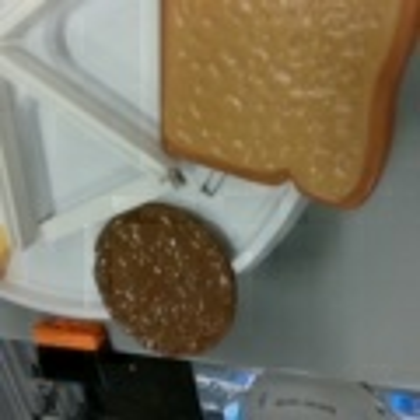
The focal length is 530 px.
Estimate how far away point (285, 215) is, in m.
0.202
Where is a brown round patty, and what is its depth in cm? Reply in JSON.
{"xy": [162, 274], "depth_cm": 23.5}
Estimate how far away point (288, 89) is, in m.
0.166
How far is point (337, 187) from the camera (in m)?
0.173
